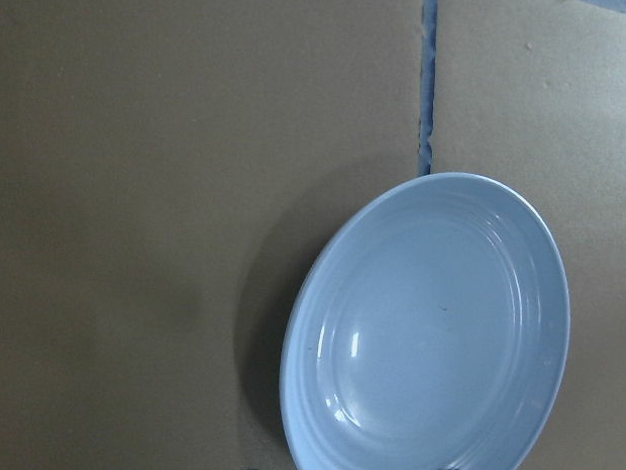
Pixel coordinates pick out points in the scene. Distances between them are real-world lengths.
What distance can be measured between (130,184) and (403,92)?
152mm

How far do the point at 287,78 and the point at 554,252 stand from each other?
194 mm

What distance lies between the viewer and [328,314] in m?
0.245

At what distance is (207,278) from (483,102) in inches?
7.67

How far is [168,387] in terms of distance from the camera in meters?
0.218

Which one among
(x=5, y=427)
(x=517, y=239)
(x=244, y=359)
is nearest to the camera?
(x=5, y=427)

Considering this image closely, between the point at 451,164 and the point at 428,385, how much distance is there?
0.437ft

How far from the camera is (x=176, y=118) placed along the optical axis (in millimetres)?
209

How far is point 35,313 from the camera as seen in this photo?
0.192 metres

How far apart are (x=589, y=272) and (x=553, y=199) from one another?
0.069 m

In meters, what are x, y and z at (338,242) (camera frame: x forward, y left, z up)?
(0.220, -0.012, -0.003)

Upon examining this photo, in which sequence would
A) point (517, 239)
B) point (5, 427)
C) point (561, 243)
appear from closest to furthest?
point (5, 427) < point (517, 239) < point (561, 243)

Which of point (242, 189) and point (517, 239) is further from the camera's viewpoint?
point (517, 239)

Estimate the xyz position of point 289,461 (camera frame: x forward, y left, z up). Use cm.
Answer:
(24.9, 1.3, -12.1)

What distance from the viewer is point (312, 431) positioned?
23.7cm

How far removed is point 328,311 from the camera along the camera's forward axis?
24.5 centimetres

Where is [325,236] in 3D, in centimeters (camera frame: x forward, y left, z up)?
(24.7, -0.7, -0.1)

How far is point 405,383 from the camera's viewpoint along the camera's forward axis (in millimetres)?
273

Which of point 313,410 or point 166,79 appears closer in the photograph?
point 166,79

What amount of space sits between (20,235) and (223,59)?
0.374 ft

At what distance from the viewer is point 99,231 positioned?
0.200 meters

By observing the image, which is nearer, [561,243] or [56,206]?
[56,206]

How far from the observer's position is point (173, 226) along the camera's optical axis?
0.213m
